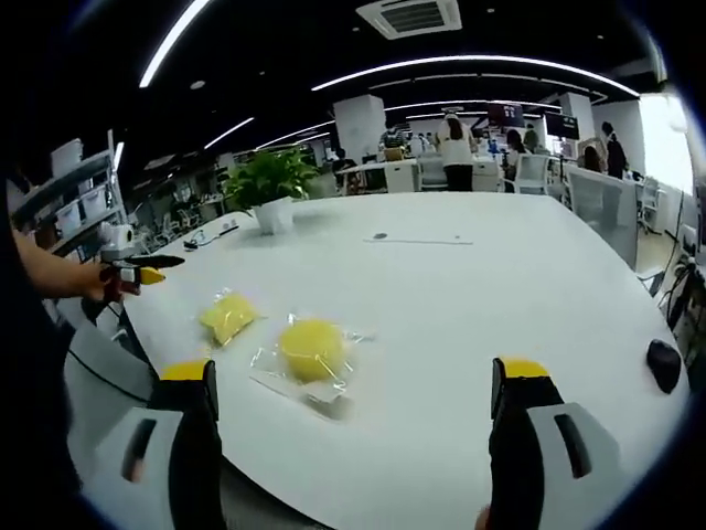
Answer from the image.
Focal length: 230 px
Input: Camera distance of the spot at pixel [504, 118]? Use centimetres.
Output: 213.8 cm.
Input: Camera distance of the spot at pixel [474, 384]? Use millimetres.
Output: 205 mm.
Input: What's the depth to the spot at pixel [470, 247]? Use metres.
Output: 0.489 m.
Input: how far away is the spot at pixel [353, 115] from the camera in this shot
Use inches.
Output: 185.9 in.
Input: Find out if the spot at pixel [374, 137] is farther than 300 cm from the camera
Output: Yes.
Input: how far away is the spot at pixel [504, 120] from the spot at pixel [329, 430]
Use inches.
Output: 135.2 in.
